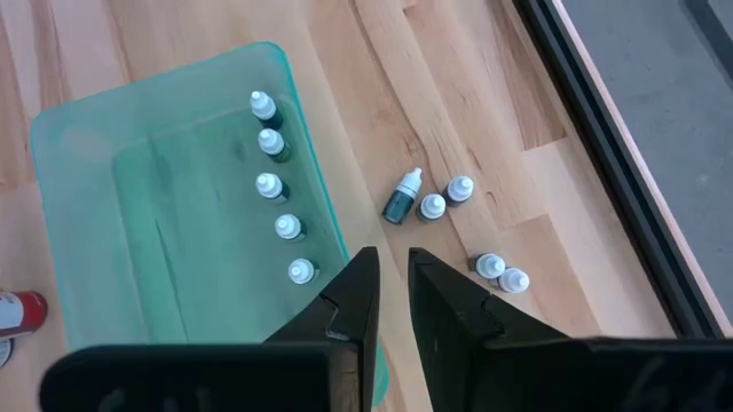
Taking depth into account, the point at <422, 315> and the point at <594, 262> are 26.6 cm apart.
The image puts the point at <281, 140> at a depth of 28.8 cm.
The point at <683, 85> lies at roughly 123.3 cm from the camera.
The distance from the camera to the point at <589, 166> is 30.9 cm.
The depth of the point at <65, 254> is 30.7 cm.
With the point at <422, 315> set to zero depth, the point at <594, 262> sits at 20.3 cm.
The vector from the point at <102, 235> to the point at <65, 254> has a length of 3.3 cm.
